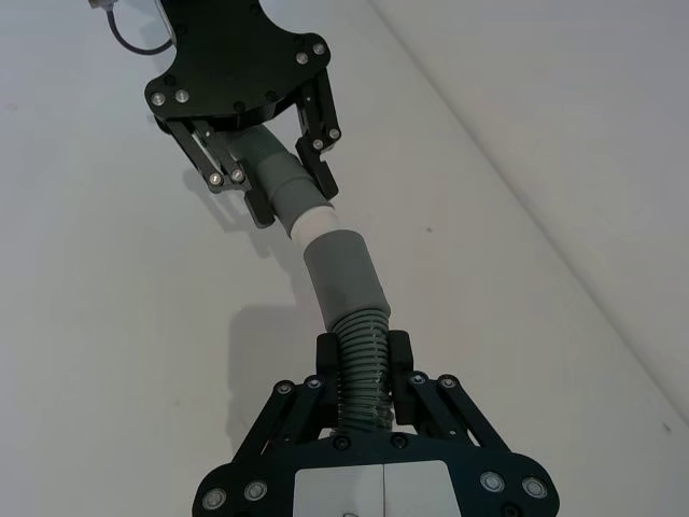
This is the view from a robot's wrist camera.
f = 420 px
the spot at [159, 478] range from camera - 7.7 in
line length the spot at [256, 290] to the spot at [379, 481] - 7.1 in
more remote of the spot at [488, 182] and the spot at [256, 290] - The spot at [488, 182]
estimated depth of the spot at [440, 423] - 5.0 in
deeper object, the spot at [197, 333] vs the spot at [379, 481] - The spot at [197, 333]
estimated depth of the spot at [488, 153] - 17.1 in
